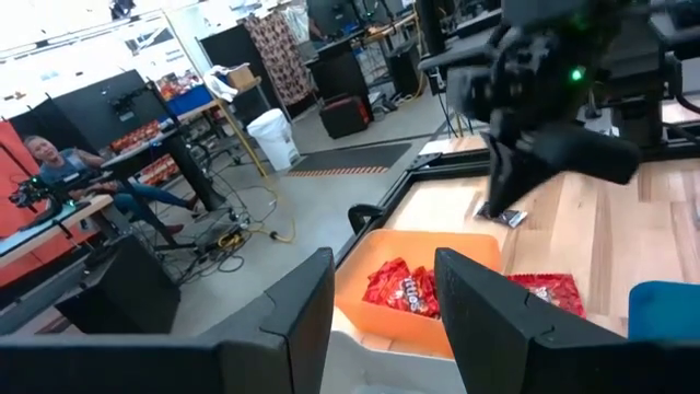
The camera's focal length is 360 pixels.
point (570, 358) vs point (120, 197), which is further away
point (120, 197)

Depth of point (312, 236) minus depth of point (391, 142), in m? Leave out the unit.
-1.04

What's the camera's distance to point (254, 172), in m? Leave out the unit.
4.67

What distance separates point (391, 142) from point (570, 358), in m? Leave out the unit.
3.68

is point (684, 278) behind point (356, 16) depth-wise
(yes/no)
no

